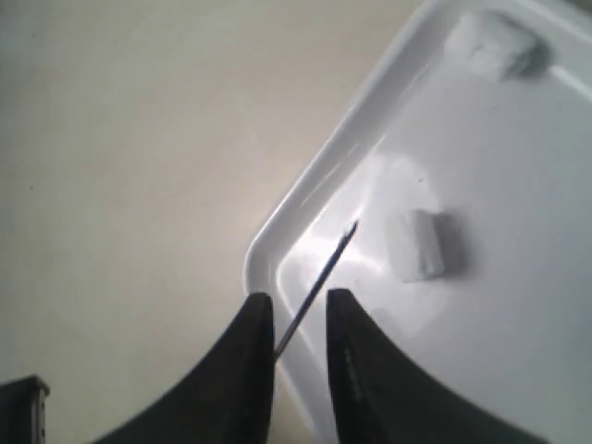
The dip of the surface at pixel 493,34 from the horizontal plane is 7°.
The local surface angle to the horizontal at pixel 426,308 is 1°.
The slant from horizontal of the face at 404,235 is 27°.
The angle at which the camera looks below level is 45°.
